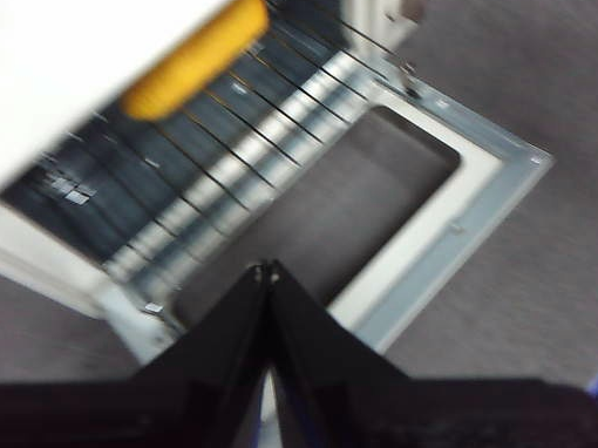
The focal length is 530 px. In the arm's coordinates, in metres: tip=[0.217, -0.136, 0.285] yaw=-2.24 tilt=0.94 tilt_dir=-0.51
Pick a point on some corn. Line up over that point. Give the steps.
Corn: pixel (197, 56)
Where the gripper would land: (360, 435)
Offset right in the image ≈ -0.076 m
Offset up in the image ≈ 0.213 m
Image right, in the arm's axes = (cos(yaw), sin(yaw)) = (cos(-2.24), sin(-2.24)) = (-0.620, -0.784)
Image up, in the arm's axes = (-sin(yaw), cos(yaw)) = (0.784, -0.620)
Move = offset right × image right + offset up × image up = -0.076 × (-0.620, -0.784) + 0.213 × (0.784, -0.620) = (0.214, -0.072) m
Goal = tip + move = (0.217, -0.136) + (0.214, -0.072) = (0.431, -0.208) m
Distance to move = √(0.214² + (-0.072)²) = 0.226 m
Lined up already (within 0.02 m)? 0.226 ≥ 0.02, so no
